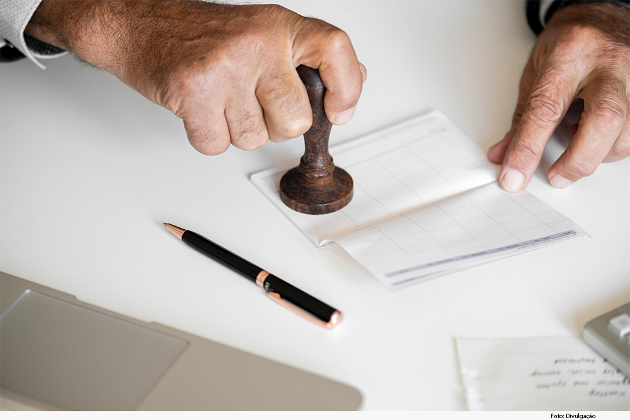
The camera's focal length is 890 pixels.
Q: Determine the physical width of the pen clip. A rough figure will do.
A: 4mm
Q: Grasp planning: width of the document at x=424, y=204? A rough figure will do.
A: 116mm
Q: From this photo, how wide is the black ballpoint pen? A rough figure will do.
A: 10mm
Q: What is the longest measurement of the document at x=424, y=204? A rough figure will do.
A: 226mm
Q: How long is the black ballpoint pen in actual size? A rough figure will do.
A: 120mm
Q: How long is the pen clip? A rough figure will do.
A: 45mm
